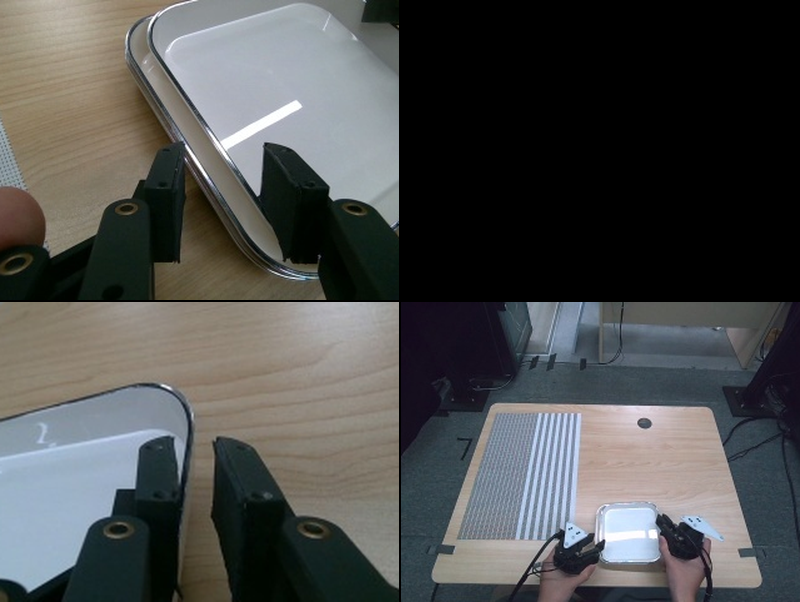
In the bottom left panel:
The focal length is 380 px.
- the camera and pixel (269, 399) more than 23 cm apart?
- No.
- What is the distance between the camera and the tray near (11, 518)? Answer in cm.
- 17.0 cm.
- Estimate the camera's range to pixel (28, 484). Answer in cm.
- 18.0 cm.
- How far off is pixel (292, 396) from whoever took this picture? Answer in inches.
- 7.0 in.
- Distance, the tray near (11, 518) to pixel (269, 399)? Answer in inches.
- 5.2 in.
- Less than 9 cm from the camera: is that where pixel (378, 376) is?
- No.
